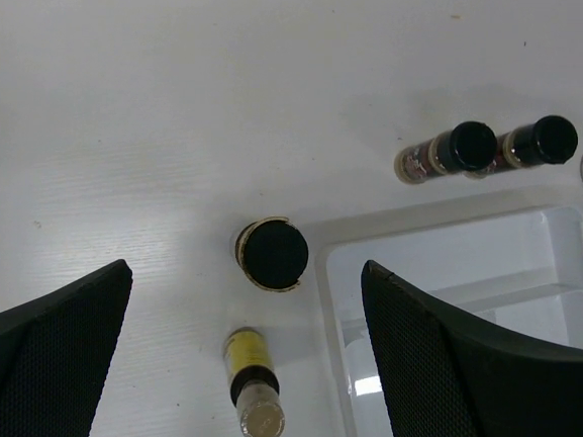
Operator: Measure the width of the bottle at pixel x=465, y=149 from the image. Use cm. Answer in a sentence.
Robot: A grasp on the bottle at pixel x=465, y=149 requires a jaw opening of about 3.5cm.
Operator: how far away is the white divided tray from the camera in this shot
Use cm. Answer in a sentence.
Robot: The white divided tray has a depth from the camera of 42.3cm.
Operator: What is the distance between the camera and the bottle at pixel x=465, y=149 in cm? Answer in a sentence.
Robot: In this image, the depth of the bottle at pixel x=465, y=149 is roughly 31.3cm.
